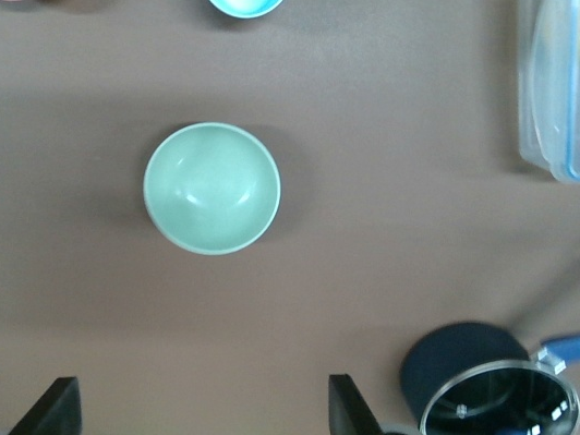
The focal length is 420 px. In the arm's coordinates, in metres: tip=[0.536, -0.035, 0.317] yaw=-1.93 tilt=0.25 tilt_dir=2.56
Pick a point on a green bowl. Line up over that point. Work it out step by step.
Green bowl: at (213, 176)
Going straight down, the gripper lands at: (236, 180)
Offset right in the picture ≈ -0.025 m
Offset up in the picture ≈ 0.004 m
Picture right, in the arm's axes = (cos(yaw), sin(yaw)) = (cos(-1.93), sin(-1.93)) = (-0.352, -0.936)
Picture up, in the arm's axes = (-sin(yaw), cos(yaw)) = (0.936, -0.352)
Move = offset right * picture right + offset up * picture up = -0.025 * (-0.352, -0.936) + 0.004 * (0.936, -0.352) = (0.013, 0.022) m
Target = tip + move = (0.536, -0.035) + (0.013, 0.022) = (0.549, -0.013) m
Distance to move = sqrt(0.013^2 + 0.022^2) = 0.026 m
Lined up before moving (within 0.02 m)? 0.026 >= 0.02, so no
